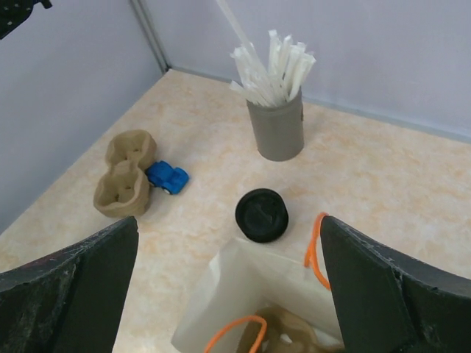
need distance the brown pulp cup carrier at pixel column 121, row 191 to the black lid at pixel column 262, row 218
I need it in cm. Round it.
32 cm
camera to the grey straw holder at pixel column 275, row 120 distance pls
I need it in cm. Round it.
61 cm
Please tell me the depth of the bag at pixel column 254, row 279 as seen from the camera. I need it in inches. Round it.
15 in
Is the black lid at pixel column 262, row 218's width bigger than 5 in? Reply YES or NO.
NO
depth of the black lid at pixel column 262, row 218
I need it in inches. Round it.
23 in
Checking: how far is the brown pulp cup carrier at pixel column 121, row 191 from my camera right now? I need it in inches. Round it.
27 in
